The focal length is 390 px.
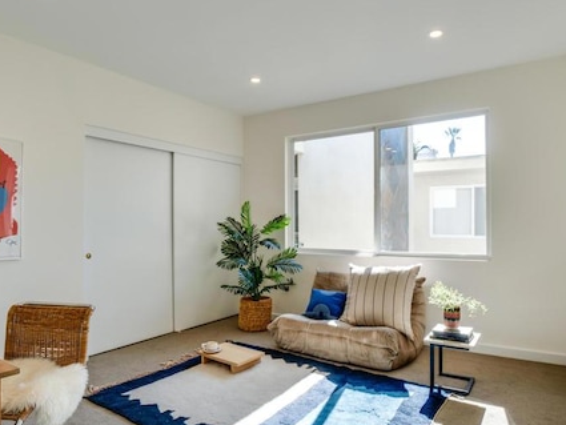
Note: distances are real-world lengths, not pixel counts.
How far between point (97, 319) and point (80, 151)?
1.60 metres

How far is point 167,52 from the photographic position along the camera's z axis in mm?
3496

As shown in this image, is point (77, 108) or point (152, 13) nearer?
point (152, 13)

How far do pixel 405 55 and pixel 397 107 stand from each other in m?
0.86

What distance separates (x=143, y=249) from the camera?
4.28m

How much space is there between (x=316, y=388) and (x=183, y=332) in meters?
2.18

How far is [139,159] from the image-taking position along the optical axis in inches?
168

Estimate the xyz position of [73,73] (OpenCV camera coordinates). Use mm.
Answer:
(-1869, -1238, 3660)

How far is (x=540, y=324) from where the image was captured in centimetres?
336

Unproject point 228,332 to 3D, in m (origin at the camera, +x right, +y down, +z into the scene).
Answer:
(-0.63, 1.40, 4.52)

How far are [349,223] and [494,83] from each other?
6.80 ft

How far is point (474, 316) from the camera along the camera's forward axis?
12.0 ft

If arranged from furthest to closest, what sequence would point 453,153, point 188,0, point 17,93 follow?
point 453,153, point 17,93, point 188,0

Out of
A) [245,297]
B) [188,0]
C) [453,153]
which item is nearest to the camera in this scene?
[188,0]

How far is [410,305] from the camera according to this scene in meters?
3.50

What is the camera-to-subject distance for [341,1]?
8.70 ft

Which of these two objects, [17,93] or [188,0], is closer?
[188,0]

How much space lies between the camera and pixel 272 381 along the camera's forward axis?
3009mm

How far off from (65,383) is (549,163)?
3943 mm

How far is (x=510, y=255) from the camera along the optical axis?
11.6ft

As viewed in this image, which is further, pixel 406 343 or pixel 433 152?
pixel 433 152

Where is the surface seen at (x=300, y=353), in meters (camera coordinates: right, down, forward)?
(0.17, 1.35, 3.65)

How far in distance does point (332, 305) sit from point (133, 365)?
1931 mm
